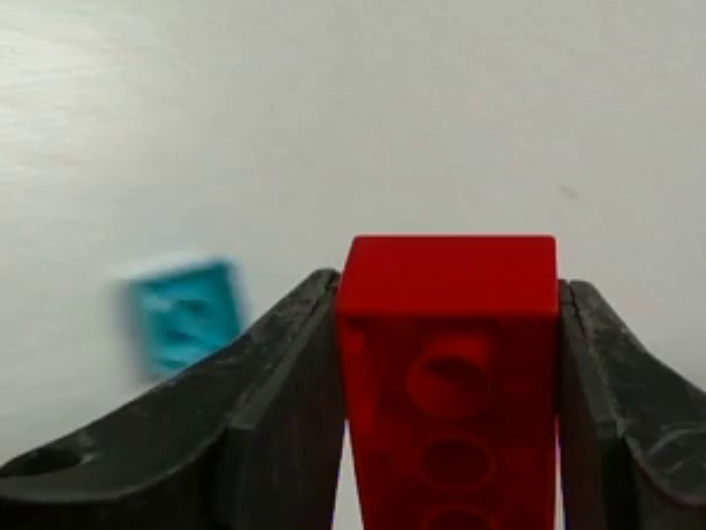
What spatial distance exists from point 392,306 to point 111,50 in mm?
223

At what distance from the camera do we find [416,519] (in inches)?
6.00

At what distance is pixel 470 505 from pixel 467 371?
0.089 ft

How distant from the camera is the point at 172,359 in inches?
12.42

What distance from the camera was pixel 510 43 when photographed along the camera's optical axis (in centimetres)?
40.1

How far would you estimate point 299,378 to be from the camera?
109mm

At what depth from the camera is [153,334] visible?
12.05 inches

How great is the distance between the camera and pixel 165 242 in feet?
1.074

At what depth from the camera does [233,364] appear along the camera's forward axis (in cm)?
10.7

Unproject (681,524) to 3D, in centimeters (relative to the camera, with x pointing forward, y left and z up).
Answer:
(4.9, -1.8, -1.4)

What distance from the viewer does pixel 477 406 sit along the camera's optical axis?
13.7cm

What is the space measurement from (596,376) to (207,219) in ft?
0.821

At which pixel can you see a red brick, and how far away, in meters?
(449,409), 0.139 meters

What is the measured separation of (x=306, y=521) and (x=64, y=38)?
243mm

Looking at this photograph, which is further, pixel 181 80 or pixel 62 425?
pixel 181 80

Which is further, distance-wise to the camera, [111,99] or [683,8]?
[683,8]

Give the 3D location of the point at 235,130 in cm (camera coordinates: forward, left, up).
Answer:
(34.1, 4.2, 4.9)

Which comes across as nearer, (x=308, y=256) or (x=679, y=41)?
(x=308, y=256)
